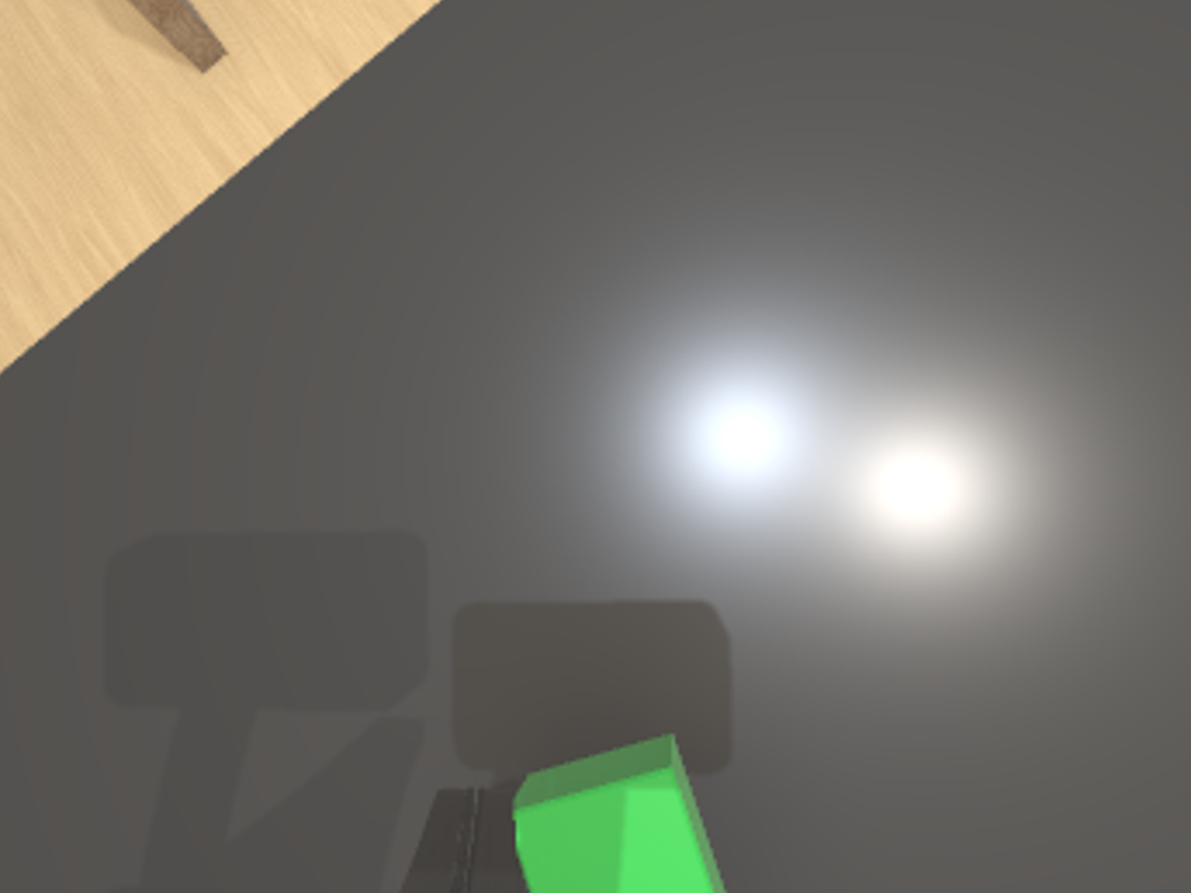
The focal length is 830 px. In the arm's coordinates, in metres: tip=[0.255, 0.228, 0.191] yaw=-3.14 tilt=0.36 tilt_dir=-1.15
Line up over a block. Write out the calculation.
Block: pixel (624, 887)
Going straight down, the gripper lands at: (565, 679)
Gap right in the picture ≈ 0.017 m
Gap up in the picture ≈ -0.038 m
Picture right, in the arm's axes = (cos(yaw), sin(yaw)) = (cos(-3.14), sin(-3.14)) = (-1.000, -0.002)
Picture up, in the arm's axes = (-sin(yaw), cos(yaw)) = (0.002, -1.000)
Move = gap right * picture right + gap up * picture up = 0.017 * (-1.000, -0.002) + (-0.038) * (0.002, -1.000) = (-0.017, 0.038) m
Target = tip + move = (0.255, 0.228) + (-0.017, 0.038) = (0.238, 0.266) m
Length of the move = sqrt((-0.017)^2 + 0.038^2) = 0.042 m
Lined up before moving (within 0.02 m)? 0.042 >= 0.02, so no
